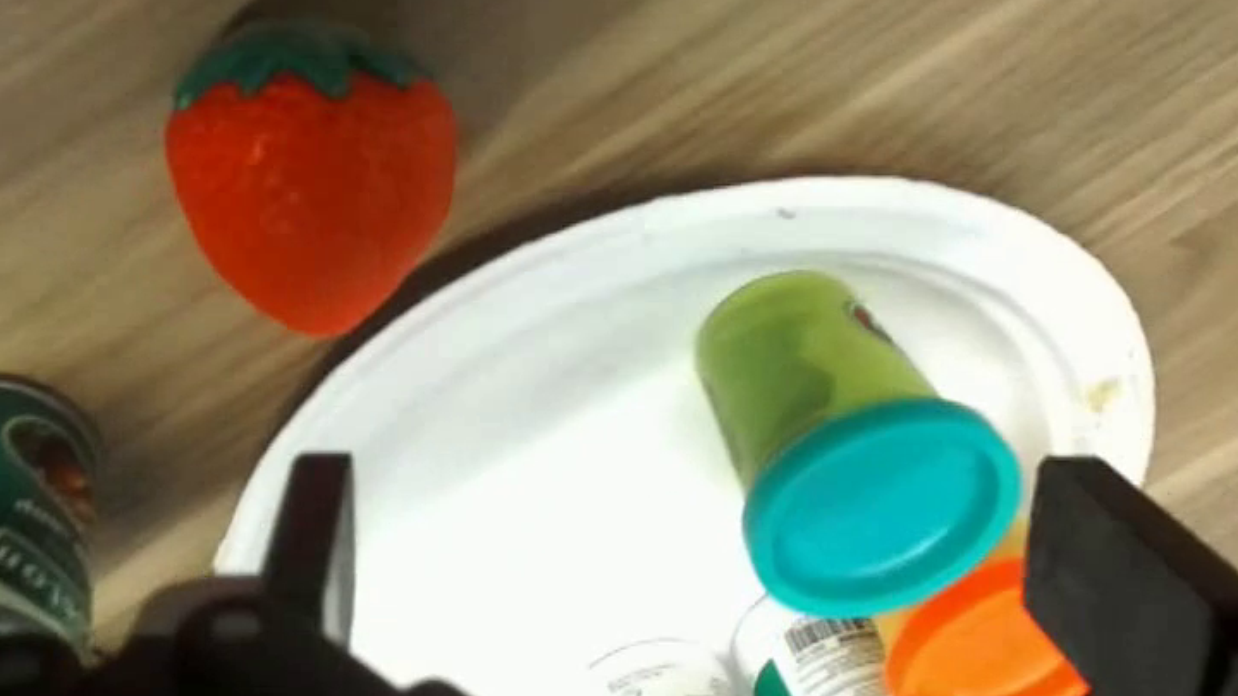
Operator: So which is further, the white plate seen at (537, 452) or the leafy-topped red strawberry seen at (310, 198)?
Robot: white plate
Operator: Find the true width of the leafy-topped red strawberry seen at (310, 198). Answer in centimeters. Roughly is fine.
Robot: 5
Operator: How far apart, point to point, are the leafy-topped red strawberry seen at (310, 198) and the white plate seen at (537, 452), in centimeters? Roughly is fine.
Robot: 11
